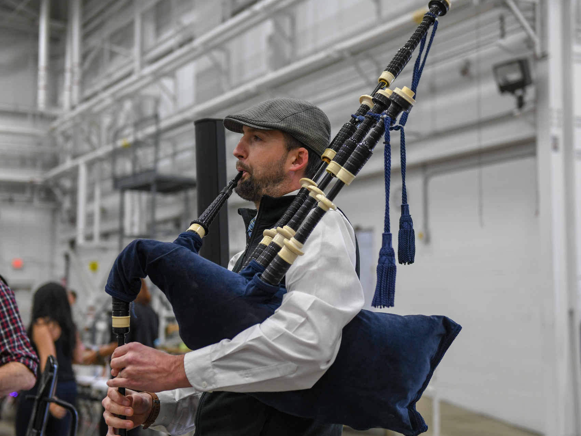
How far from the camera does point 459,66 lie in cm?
618

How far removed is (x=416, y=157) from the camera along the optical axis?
6.63m

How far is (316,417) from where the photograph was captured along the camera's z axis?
1.11 metres

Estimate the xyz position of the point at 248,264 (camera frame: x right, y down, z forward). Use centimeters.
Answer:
(-8, 9, 118)

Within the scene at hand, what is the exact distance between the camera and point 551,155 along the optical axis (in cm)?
525

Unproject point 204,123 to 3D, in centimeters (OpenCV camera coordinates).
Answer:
(-25, -27, 176)

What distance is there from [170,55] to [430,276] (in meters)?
4.60

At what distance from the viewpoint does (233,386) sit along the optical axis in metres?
1.03

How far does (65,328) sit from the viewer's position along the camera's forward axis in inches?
150

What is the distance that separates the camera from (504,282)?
19.2ft

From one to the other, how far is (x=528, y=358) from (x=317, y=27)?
468cm

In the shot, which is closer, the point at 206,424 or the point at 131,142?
the point at 206,424

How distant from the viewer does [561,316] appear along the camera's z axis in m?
5.21

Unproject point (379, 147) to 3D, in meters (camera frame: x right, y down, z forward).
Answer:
(1.00, -0.79, 6.80)

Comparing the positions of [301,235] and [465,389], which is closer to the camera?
[301,235]

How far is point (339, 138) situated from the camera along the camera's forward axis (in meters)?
1.26

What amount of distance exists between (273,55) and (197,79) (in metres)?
2.01

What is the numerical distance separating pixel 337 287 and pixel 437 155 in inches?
219

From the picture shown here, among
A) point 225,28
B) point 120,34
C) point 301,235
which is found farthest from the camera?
point 120,34

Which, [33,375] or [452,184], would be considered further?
[452,184]

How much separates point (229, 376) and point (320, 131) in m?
0.63

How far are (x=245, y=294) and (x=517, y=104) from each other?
4953 mm

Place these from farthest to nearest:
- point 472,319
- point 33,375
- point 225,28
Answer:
point 225,28
point 472,319
point 33,375
